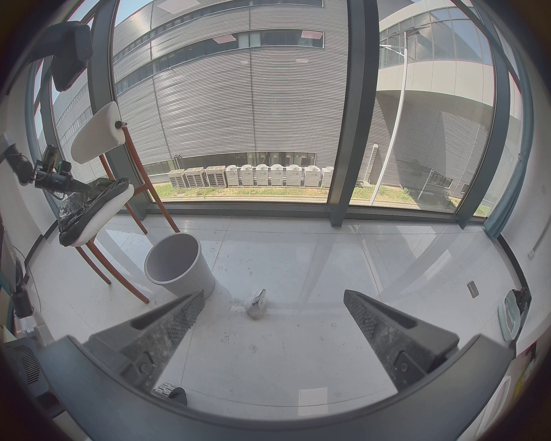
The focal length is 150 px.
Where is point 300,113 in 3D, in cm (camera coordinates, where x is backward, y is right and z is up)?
(-65.3, 13.3, 54.3)

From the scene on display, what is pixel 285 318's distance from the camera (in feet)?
1.704

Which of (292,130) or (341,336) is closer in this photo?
(341,336)

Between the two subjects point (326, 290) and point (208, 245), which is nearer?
point (326, 290)

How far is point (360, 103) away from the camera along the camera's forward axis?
455 mm

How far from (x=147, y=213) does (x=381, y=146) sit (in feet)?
5.729

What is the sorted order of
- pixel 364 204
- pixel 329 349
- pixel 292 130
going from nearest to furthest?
1. pixel 329 349
2. pixel 292 130
3. pixel 364 204

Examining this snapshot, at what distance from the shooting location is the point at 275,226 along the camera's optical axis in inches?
35.61

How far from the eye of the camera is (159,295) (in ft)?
1.819

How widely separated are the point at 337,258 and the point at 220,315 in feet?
2.005

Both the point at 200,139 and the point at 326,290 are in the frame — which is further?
the point at 200,139

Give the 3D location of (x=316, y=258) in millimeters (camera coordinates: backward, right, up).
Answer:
(-728, 212, -189)

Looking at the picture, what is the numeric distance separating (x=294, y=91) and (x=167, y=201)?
1.168 meters

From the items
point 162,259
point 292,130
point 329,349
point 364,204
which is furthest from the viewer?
point 364,204

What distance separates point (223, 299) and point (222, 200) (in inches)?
26.45

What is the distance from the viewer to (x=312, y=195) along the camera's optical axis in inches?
37.60

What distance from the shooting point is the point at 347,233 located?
2.803 ft

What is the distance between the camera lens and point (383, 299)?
1.772 ft

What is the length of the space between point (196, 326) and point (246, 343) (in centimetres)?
21.7

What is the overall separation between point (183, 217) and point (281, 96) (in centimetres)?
98.1

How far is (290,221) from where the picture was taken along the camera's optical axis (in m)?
0.938

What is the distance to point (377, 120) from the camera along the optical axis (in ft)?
2.006

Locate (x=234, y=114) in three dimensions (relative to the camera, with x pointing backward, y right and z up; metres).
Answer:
(-0.671, -0.211, 0.559)
